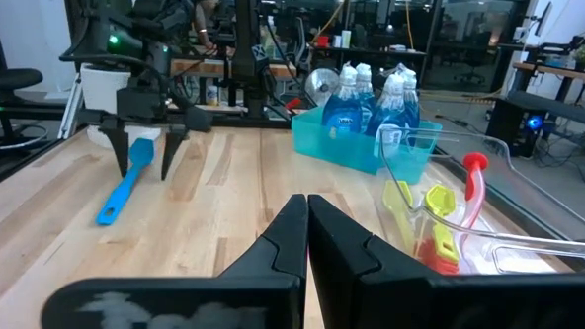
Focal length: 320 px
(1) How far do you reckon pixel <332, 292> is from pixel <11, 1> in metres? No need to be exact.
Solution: 4.0 m
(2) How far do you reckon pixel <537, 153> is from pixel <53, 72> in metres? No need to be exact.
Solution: 4.9 m
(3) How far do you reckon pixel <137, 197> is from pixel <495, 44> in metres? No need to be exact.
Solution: 4.8 m
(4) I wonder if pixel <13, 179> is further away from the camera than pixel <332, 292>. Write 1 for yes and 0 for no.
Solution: 1
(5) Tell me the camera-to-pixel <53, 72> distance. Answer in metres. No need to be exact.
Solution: 3.1 m
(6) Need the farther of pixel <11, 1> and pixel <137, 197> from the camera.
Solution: pixel <11, 1>
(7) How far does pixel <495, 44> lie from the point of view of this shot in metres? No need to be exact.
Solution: 4.1 m
